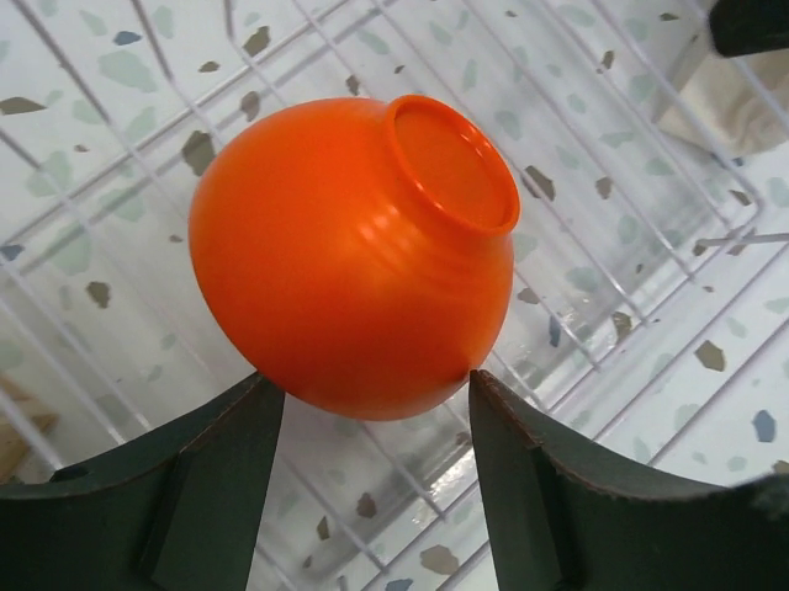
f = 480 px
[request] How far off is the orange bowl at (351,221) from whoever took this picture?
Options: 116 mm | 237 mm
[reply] 116 mm
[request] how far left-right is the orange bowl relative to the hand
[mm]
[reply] Left: 4 mm
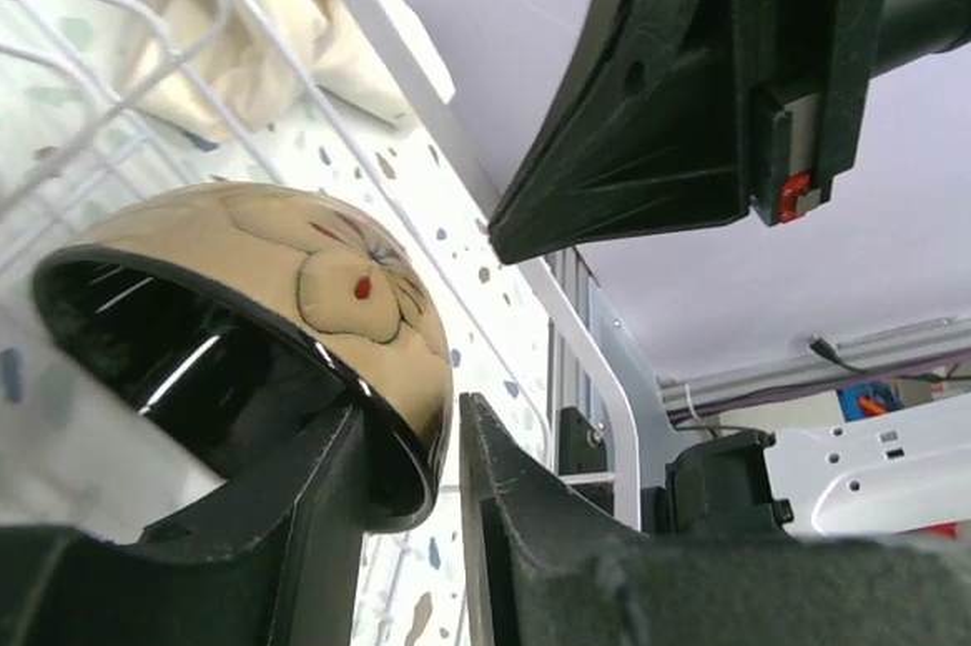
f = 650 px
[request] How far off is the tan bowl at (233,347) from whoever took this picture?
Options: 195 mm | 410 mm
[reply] 195 mm
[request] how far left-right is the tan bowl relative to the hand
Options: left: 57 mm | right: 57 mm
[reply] left: 57 mm
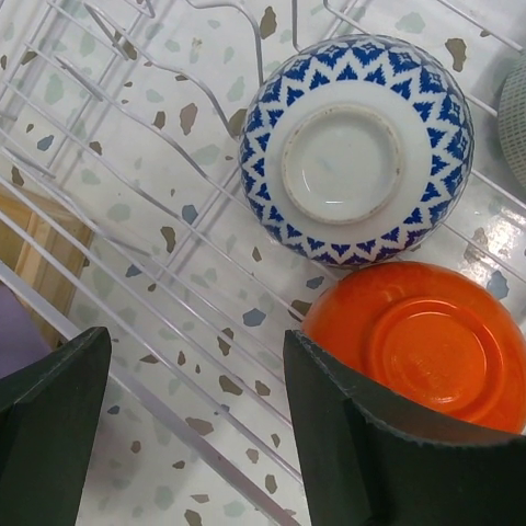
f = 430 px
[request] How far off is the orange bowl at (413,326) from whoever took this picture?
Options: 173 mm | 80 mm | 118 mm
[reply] 173 mm
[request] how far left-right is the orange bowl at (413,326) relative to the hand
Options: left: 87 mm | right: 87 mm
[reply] right: 87 mm
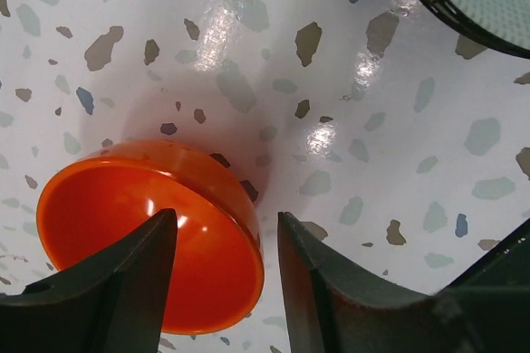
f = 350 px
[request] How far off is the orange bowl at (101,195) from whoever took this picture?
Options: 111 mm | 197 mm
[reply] 197 mm
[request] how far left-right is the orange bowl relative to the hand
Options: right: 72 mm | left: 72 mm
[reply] left: 72 mm
